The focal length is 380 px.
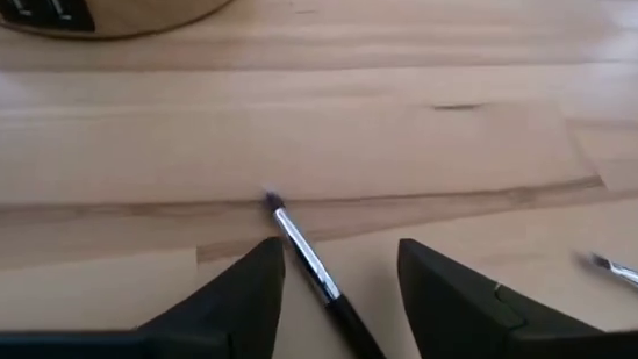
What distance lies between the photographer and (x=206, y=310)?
0.211ft

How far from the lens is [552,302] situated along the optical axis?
0.392 ft

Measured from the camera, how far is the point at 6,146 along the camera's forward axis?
0.106 metres

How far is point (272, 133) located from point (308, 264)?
4.6 cm

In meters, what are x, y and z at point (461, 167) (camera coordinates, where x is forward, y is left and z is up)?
(0.136, -0.051, 0.004)

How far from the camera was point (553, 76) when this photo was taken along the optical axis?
0.565ft

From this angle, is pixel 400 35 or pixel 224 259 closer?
pixel 224 259

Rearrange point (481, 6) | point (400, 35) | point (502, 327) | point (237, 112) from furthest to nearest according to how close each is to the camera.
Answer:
point (481, 6), point (400, 35), point (237, 112), point (502, 327)

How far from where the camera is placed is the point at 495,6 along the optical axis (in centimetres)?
18.7

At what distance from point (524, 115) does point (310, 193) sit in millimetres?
99

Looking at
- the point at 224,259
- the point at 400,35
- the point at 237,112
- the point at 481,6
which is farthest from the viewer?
the point at 481,6

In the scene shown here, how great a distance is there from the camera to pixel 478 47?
0.171 meters

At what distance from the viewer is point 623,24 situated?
201 millimetres

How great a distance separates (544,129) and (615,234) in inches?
1.84

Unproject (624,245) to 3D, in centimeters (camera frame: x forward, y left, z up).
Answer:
(13.7, -11.0, -2.4)

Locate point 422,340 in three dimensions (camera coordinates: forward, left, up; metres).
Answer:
(0.088, -0.024, -0.038)

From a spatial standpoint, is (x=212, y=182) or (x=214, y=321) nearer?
(x=214, y=321)

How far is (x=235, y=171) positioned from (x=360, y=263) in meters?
0.047

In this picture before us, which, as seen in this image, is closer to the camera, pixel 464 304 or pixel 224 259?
pixel 464 304

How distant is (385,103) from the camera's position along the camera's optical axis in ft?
0.459

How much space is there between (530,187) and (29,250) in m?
0.161

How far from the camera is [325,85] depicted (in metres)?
0.138
